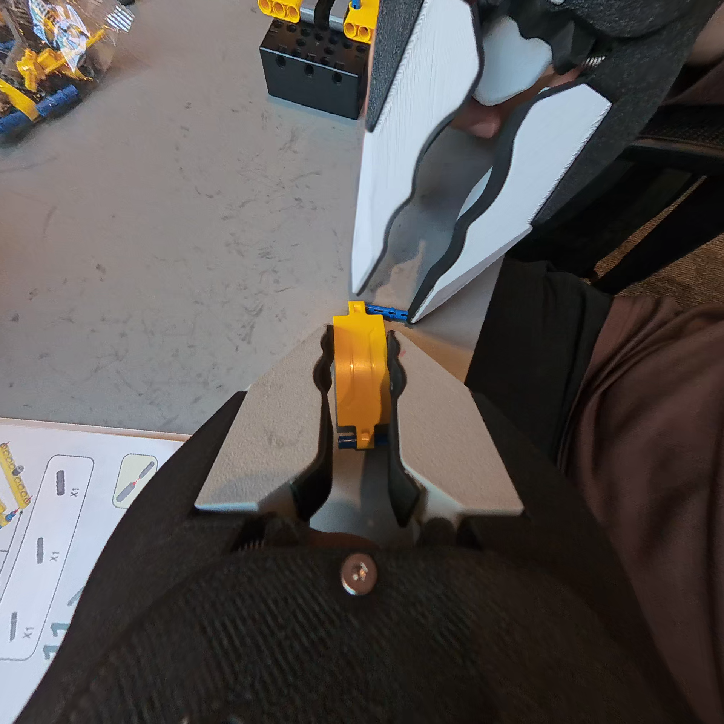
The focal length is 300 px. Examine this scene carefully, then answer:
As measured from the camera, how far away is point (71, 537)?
12.3cm

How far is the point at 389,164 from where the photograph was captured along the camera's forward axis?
0.115 m

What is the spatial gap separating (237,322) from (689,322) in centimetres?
34.7

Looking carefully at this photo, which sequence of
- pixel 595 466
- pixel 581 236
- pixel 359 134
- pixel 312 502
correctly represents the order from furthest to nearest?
pixel 581 236 > pixel 595 466 > pixel 359 134 > pixel 312 502

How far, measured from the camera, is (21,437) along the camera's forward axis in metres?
0.131

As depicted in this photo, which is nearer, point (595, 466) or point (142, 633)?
point (142, 633)

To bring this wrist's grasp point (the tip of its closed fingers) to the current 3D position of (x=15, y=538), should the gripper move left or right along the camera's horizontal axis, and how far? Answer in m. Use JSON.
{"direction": "left", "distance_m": 0.138}

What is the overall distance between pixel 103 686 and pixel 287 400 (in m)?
0.061

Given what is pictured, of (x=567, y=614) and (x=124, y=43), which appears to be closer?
(x=567, y=614)

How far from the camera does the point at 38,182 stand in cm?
16.2

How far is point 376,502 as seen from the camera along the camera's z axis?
13.7 centimetres

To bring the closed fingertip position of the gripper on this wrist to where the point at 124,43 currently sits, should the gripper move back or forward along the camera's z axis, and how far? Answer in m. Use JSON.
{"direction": "forward", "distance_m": 0.037}

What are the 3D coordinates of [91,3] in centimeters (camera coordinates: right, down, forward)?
(-15.6, -20.6, 17.5)

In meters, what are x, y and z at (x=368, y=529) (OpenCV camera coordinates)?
(0.003, 0.074, 0.134)

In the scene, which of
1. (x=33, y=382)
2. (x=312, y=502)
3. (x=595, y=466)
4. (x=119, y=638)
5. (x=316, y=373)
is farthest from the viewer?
(x=595, y=466)

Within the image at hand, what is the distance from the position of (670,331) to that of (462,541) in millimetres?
298

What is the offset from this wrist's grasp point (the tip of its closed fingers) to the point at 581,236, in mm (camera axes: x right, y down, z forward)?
(487, -262, 520)

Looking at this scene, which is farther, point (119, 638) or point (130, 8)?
point (130, 8)

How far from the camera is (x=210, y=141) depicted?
0.579 feet

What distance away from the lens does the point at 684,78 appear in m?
0.184

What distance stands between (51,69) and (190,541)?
0.860 ft

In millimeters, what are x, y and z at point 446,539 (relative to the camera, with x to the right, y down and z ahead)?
(16, 34, 58)

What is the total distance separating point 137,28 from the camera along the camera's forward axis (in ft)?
0.634

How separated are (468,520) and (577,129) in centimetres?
13.0

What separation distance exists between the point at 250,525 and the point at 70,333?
0.150m

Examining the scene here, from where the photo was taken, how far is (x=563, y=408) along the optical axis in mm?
245

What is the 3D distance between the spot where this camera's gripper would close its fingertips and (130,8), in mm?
265
